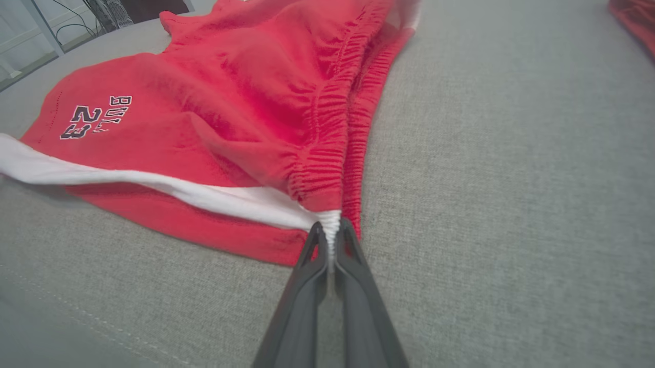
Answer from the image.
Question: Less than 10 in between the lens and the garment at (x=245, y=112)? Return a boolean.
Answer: true

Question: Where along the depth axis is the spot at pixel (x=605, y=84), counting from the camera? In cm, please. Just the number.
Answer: 12.8

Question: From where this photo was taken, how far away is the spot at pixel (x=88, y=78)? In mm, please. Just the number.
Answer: 213

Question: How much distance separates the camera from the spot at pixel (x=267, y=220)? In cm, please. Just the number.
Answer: 11.4

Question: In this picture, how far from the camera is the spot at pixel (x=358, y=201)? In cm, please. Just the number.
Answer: 11.5

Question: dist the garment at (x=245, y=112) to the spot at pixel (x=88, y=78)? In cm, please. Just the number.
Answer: 17.9

